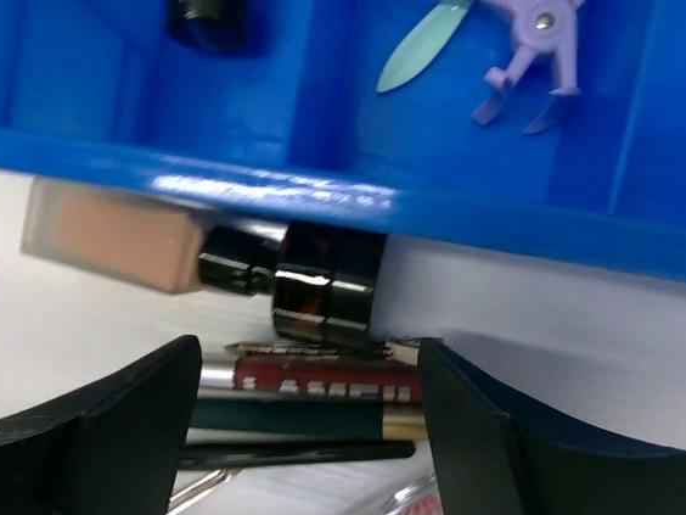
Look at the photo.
Give the straight-line distance between the matt tan bottle at (108, 239) and the tool tip.
=> 0.085 meters
